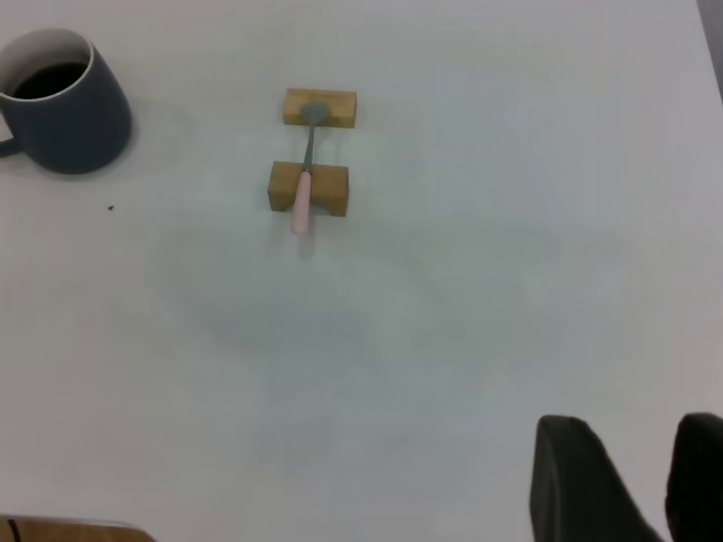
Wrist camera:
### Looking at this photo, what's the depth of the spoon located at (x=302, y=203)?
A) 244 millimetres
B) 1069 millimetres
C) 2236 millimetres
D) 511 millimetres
D

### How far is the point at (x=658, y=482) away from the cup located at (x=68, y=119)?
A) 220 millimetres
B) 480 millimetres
B

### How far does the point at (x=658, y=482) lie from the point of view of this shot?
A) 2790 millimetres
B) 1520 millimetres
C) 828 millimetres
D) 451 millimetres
D

